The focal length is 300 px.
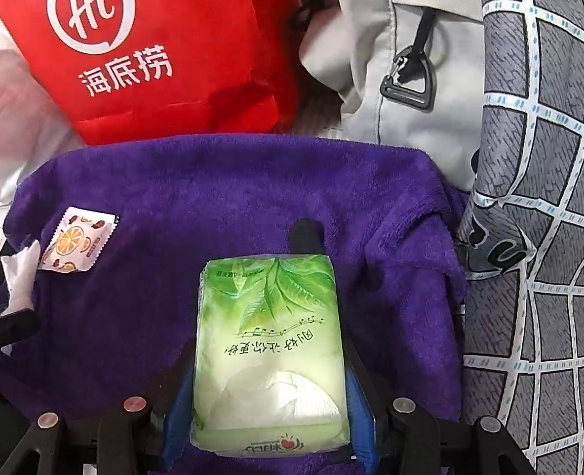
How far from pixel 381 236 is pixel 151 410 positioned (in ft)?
0.423

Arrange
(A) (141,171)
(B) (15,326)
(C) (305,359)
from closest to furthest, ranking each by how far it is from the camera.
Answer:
(C) (305,359), (B) (15,326), (A) (141,171)

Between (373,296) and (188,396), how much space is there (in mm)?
102

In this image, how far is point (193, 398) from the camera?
8.4cm

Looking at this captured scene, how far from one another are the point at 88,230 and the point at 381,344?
0.223 meters

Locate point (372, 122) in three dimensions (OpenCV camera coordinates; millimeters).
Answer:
(53, -75, 184)

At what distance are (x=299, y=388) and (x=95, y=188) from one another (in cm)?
24.1

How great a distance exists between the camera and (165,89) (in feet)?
0.636

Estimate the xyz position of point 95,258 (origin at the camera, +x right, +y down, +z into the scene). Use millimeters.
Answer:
(-145, 12, 190)

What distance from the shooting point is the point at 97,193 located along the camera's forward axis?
223mm

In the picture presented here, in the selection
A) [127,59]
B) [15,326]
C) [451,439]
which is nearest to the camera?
[451,439]

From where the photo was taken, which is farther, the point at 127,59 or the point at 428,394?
the point at 127,59

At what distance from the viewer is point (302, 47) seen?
0.188 meters

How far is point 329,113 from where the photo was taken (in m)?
0.255

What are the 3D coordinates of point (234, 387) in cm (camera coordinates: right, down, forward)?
(-1.7, 4.6, 8.5)

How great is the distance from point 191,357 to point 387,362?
87mm

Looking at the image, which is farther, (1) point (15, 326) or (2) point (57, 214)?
(2) point (57, 214)

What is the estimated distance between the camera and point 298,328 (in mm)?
99

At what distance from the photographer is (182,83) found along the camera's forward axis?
0.618 feet

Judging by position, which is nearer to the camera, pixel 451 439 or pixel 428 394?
pixel 451 439

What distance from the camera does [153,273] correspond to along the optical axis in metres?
0.180

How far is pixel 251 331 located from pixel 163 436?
1.81 inches

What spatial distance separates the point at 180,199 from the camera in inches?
8.29
